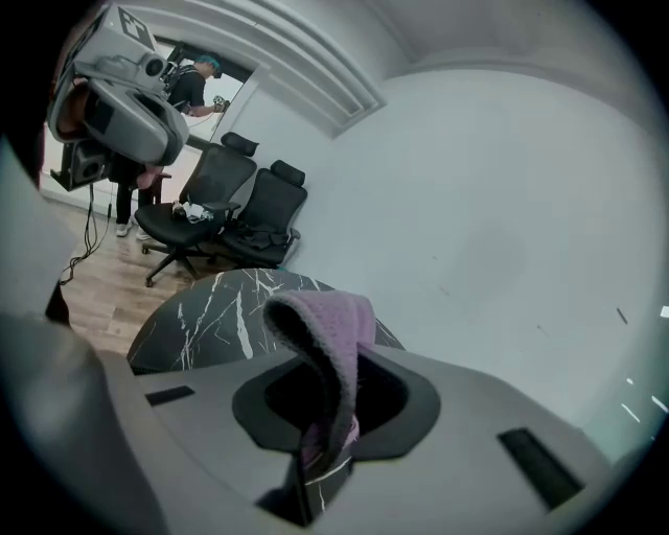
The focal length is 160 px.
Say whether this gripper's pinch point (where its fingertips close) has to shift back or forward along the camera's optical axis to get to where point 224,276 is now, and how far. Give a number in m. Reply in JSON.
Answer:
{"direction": "forward", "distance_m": 0.272}

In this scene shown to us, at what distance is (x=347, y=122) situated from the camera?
133.9 centimetres

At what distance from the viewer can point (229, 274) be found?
39.7 cm

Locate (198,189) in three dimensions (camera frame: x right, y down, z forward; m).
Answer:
(-1.085, -0.592, 0.915)

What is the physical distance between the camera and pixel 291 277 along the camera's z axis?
570mm

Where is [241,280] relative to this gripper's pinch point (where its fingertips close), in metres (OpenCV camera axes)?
(-0.267, -0.011, 0.303)

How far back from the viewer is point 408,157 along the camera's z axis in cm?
77.5

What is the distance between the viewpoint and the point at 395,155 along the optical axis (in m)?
0.840

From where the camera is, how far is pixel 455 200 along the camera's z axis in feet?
1.872

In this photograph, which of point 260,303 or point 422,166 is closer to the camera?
point 260,303

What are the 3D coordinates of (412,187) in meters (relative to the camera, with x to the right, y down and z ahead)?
(0.385, -0.409, 0.732)

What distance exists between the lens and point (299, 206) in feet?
4.877

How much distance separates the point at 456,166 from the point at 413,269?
0.545 m

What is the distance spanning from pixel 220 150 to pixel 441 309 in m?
1.767

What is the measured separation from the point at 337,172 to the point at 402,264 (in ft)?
3.318

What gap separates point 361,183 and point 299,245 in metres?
0.721

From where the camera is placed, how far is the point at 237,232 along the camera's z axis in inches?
42.30

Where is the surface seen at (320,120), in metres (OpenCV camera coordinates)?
(-0.183, -1.479, 1.269)

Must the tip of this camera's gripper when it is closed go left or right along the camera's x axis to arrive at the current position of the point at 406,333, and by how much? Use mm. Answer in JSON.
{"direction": "right", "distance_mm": 293}

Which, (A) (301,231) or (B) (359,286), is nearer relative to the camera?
(B) (359,286)

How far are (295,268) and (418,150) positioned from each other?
1.217m

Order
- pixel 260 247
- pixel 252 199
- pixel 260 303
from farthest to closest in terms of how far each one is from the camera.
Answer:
pixel 252 199
pixel 260 247
pixel 260 303

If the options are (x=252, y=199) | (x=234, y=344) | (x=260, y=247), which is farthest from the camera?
(x=252, y=199)

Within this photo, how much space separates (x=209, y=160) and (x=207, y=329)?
1388 millimetres

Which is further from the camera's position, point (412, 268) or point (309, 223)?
point (309, 223)

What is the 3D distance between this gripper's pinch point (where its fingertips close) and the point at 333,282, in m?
0.863

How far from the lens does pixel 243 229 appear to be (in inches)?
44.48
